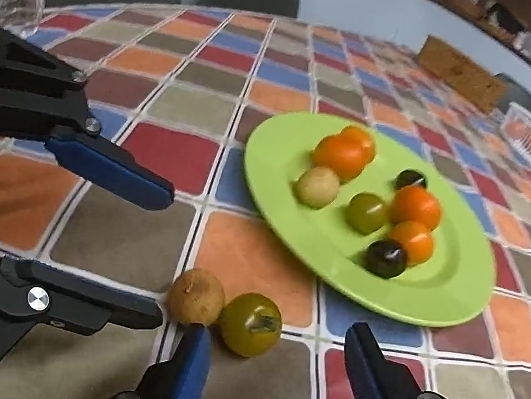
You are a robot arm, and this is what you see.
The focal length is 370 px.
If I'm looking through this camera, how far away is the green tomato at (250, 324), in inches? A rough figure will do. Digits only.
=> 6
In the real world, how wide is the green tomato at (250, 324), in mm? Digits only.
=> 28
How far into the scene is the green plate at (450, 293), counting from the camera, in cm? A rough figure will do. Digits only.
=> 23
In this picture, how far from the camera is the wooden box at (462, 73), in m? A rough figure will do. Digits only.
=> 0.80
